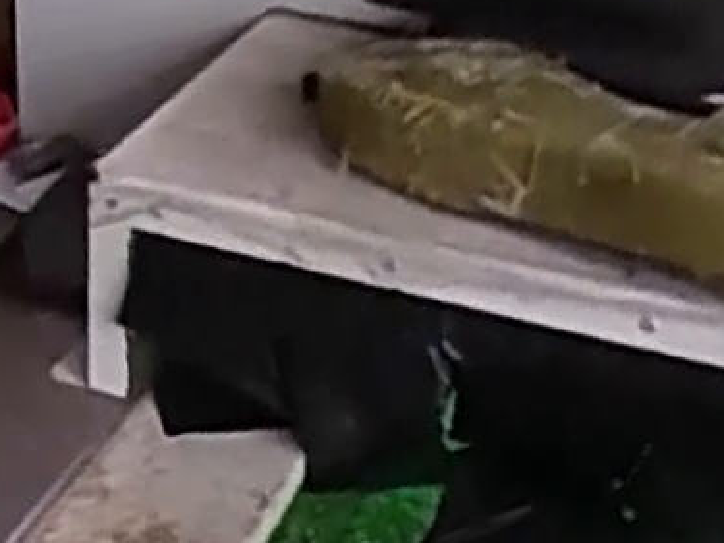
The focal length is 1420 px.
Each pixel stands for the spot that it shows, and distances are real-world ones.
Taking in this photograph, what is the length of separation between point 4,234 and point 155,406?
183 mm

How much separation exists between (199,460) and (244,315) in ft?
0.29

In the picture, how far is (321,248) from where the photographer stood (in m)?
0.66

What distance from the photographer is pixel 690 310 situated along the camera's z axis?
2.036ft

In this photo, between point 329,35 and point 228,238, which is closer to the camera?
point 228,238

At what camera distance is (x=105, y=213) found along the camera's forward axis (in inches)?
26.76

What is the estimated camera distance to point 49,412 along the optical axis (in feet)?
2.37

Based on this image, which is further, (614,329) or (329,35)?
(329,35)

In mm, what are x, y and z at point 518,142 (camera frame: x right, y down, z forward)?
(68, -56, 631)

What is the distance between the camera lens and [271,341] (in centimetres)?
70.2

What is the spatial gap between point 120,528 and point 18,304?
0.610ft

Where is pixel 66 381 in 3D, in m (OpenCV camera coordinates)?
(-0.156, 0.058, 0.739)

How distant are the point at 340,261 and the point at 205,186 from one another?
0.08 metres

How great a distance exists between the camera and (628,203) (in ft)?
2.03

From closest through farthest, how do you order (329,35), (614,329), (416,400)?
(614,329) → (416,400) → (329,35)

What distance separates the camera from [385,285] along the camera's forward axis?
652 millimetres

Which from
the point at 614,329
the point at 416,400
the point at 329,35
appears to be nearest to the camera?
the point at 614,329

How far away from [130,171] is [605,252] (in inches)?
8.96

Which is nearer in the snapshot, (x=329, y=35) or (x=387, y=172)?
(x=387, y=172)

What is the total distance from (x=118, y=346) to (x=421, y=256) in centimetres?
17.7

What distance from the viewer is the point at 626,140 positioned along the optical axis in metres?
0.63

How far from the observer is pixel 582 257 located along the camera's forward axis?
0.64m

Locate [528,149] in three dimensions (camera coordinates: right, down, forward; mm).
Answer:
(72, -53, 633)
